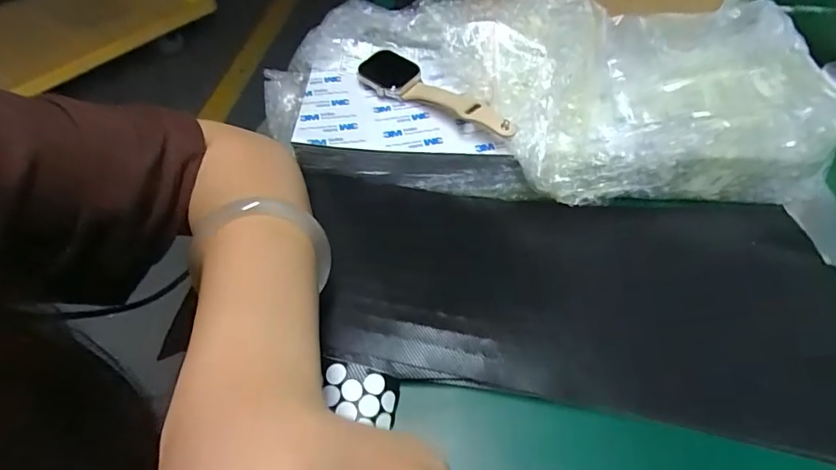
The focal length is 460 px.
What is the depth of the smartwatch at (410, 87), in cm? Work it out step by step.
Edges: (362, 61), (512, 136)
Actual size: about 11.7 cm
Size in pixels = sqrt((512 - 362)^2 + (136 - 61)^2) = 168 px
Distance = focal length * actual size / size in pixels = 460 * 11.7 / 168 = 32.0 cm
